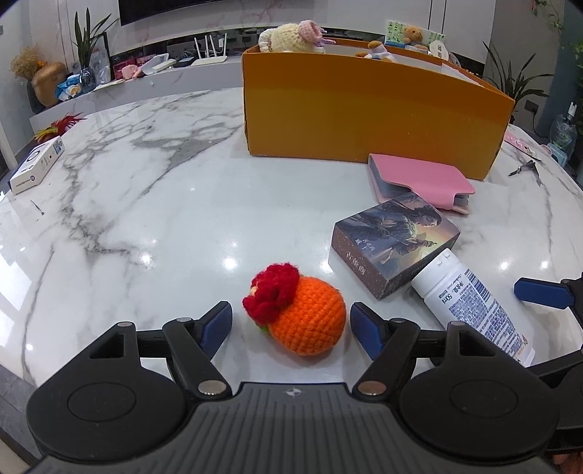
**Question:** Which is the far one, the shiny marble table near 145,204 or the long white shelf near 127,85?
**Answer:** The long white shelf

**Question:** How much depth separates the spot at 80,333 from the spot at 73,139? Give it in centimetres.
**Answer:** 24 centimeters

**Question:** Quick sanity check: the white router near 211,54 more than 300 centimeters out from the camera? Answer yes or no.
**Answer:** No

